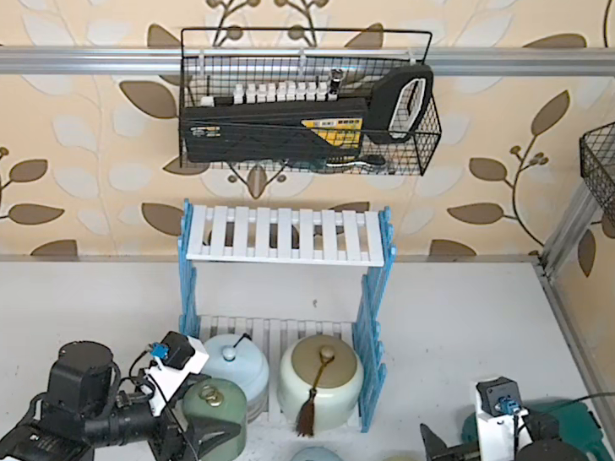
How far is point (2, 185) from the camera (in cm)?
113.5
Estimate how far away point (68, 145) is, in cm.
107.0
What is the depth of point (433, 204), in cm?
116.5
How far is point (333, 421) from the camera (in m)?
0.942
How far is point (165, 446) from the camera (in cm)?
69.3
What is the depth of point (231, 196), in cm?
114.1
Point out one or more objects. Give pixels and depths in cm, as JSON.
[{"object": "black yellow tool box", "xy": [254, 129], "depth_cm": 84.3}, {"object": "cream jar with tassel", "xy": [321, 377], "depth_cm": 90.7}]
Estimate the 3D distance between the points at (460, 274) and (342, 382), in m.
0.459
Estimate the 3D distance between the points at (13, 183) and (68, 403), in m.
0.643
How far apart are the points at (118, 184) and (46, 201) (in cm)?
14.3
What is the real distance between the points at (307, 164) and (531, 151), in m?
0.453
